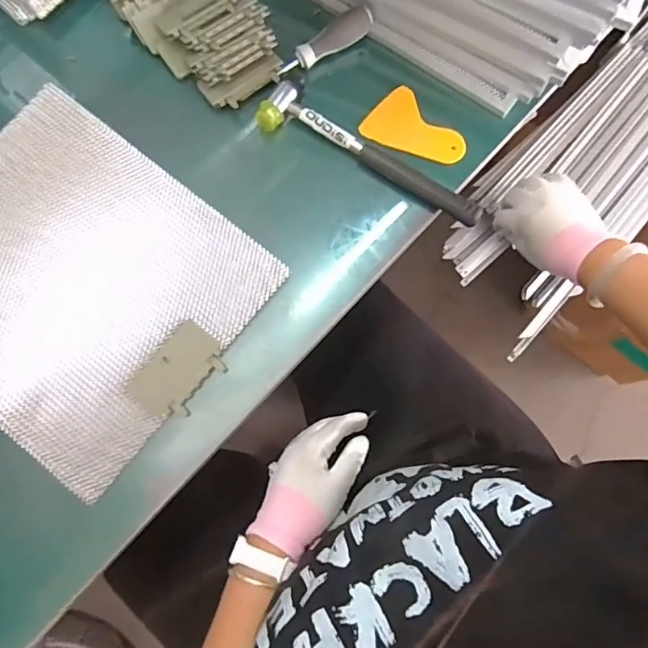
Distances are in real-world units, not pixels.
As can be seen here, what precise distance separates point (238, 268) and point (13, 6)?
0.38 meters

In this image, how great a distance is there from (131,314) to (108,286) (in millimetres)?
36

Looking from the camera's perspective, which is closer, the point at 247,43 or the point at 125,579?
the point at 247,43

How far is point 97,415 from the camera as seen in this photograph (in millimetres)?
457

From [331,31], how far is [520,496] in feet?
1.56

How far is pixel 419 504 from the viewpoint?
1.027ft

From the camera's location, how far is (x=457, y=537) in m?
0.28

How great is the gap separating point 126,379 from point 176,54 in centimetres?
33.3

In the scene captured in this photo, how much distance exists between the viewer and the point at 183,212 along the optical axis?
1.592ft

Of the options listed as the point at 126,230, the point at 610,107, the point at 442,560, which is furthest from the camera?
the point at 610,107

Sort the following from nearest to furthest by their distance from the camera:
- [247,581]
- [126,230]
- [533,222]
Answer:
[247,581] < [126,230] < [533,222]

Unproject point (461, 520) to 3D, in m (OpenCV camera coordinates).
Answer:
(0.079, 0.113, 0.287)

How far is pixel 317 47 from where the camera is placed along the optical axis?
520 millimetres

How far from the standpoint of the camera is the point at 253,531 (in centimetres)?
45.7

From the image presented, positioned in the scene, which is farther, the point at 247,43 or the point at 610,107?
the point at 610,107

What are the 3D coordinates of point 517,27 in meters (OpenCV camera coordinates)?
(0.174, -0.265, 0.448)

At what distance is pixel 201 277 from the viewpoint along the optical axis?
47.5 cm

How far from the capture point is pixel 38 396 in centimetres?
45.5

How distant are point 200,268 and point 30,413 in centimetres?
19.9

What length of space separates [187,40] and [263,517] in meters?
0.47

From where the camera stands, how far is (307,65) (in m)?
0.52

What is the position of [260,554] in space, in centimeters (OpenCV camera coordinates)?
(-5.6, 20.3, 44.0)

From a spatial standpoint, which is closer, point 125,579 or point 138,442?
point 138,442
